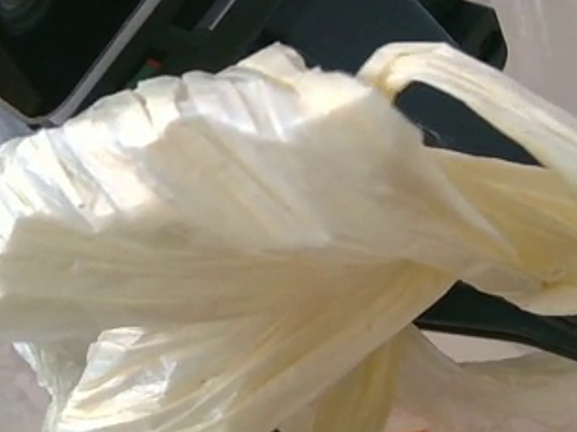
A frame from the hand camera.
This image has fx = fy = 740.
<question>the depth at point x=572, y=36 (centimeters)? Roughly is fine. Spell it out.</question>
<answer>Fifty-six centimetres.</answer>
<question>the depth at point x=126, y=62 (centimeters)? Roughly is fine. Spell it out.</question>
<answer>Thirteen centimetres.</answer>
<question>the depth at point x=267, y=216 (centimeters)? Roughly is fine. Spell it out.</question>
<answer>Eight centimetres.</answer>
<question>the depth at point x=245, y=414 (centimeters)? Roughly is fine. Spell it out.</question>
<answer>Nine centimetres.</answer>
<question>the depth at point x=179, y=408 (centimeters)? Roughly is fine. Spell it out.</question>
<answer>Nine centimetres.</answer>
<question>the depth at point x=140, y=299 (centimeters)? Roughly is fine. Spell it out.</question>
<answer>Eight centimetres.</answer>
<question>please estimate depth for point x=530, y=21
I need it in centimeters. Roughly is fine. Spell it out.</question>
<answer>Fifty-nine centimetres.</answer>
